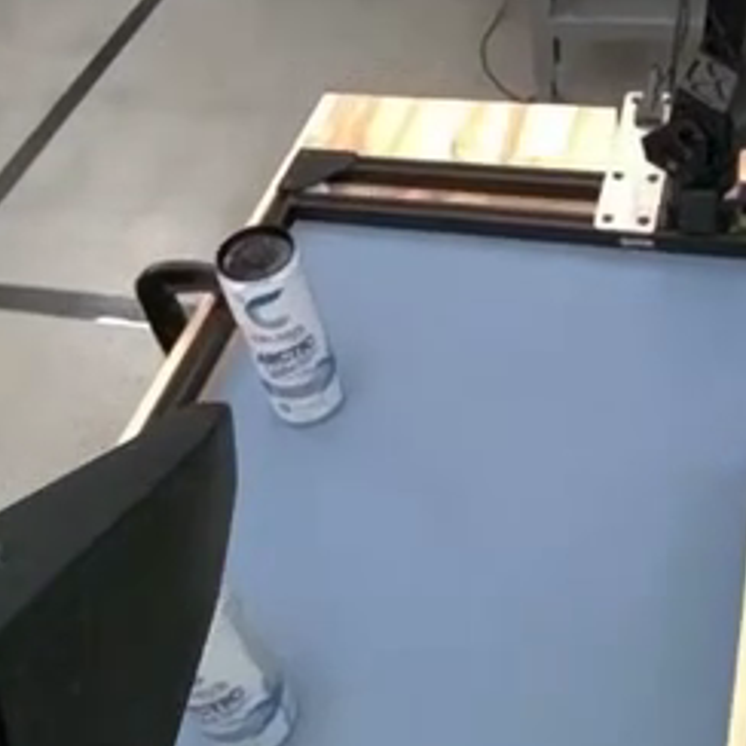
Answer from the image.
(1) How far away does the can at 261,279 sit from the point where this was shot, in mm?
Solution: The can at 261,279 sits about 644 mm away.
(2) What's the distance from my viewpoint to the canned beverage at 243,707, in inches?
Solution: 21.2 in or so.
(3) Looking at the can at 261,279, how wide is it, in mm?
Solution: It's about 52 mm across.
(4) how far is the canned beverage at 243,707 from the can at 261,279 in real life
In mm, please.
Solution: Estimated: 256 mm.
